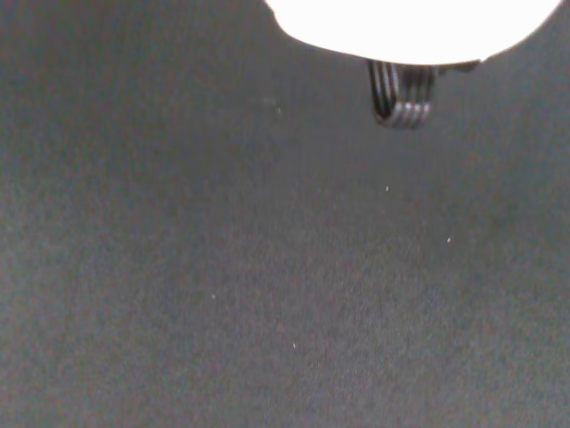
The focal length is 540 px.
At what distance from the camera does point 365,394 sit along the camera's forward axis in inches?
10.13

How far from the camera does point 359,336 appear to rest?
10.02 inches

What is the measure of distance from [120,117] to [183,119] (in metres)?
0.03

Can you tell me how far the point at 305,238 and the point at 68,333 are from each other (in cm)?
12.0

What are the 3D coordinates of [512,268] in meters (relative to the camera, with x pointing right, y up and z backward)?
(0.102, -0.025, -0.250)

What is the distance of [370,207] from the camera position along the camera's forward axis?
248mm

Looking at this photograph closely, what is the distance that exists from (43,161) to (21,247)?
41 mm

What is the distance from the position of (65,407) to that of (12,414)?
0.086 ft

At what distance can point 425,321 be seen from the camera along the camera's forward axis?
25.3 centimetres

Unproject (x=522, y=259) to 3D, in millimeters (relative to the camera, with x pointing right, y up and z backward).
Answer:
(107, -20, -249)

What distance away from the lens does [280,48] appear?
0.788ft

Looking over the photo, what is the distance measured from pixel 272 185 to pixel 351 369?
9.4 centimetres

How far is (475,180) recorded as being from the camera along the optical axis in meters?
0.24

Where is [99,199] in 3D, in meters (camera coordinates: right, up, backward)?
(-0.086, 0.007, -0.250)

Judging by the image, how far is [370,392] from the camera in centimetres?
25.7

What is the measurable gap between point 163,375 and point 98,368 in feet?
0.10

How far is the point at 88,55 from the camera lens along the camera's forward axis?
24.3 centimetres

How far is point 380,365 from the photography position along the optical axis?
25.6 cm
